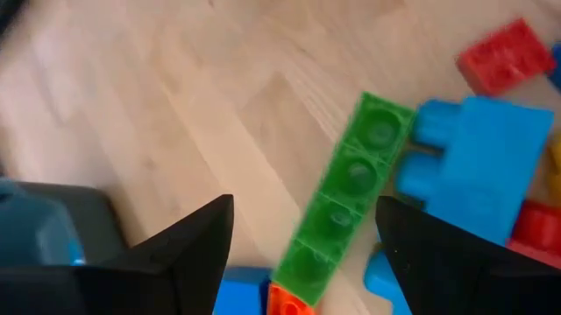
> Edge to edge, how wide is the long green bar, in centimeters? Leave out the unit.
3.0
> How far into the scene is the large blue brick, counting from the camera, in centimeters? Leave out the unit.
14.0
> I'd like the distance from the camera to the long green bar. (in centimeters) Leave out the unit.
16.0
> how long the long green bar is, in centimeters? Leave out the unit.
12.7
